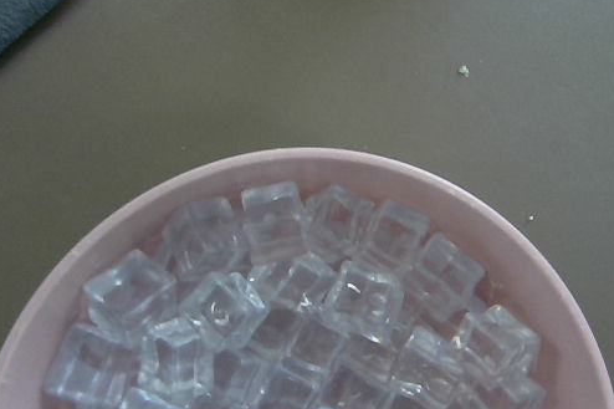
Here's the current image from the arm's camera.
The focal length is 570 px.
Q: Would you need to subtract from the ice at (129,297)'s x-coordinate to reach the centre's x?
A: no
Q: If the ice were knocked straight sideways toward the farther of the photo's left and right edges, which edge would it head for, left or right?
A: right
